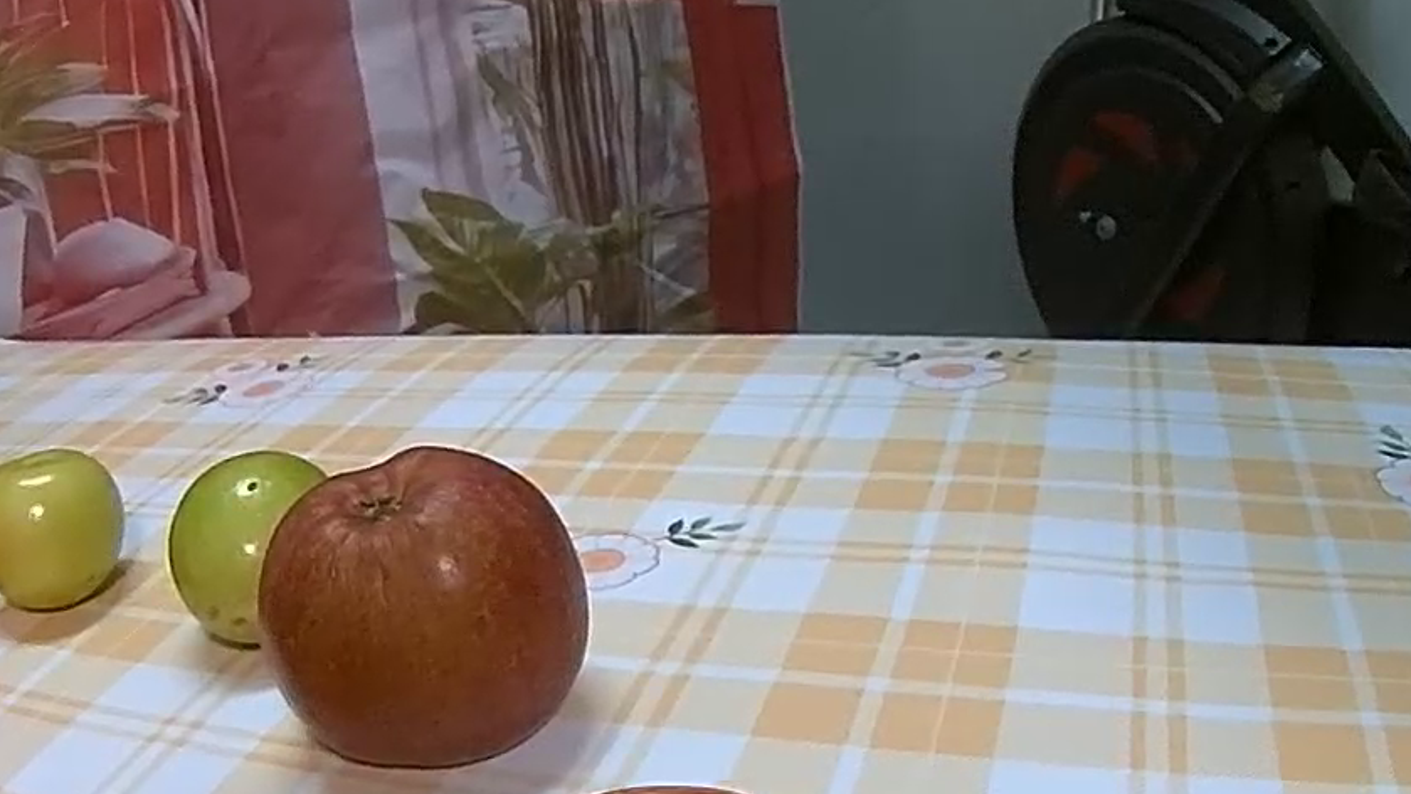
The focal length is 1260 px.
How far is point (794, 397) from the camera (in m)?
0.41
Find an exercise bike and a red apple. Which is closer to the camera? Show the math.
Exercise bike: at (1216, 179), depth ≈ 111.1 cm
Red apple: at (422, 587), depth ≈ 22.6 cm
Compare the depths: 22.6 < 111.1
Answer: red apple
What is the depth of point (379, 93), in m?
0.84
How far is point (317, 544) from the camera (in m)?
0.23
